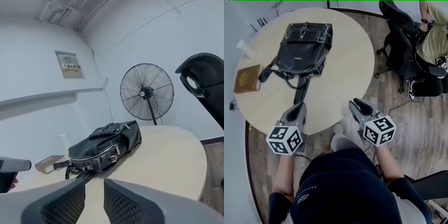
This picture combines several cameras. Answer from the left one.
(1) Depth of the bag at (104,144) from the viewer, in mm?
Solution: 345 mm
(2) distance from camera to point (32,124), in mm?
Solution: 970 mm
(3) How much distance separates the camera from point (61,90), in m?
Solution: 1.298 m
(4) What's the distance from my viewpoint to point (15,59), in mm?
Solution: 893 mm
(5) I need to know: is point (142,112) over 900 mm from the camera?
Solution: yes
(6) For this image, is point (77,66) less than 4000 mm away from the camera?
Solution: yes
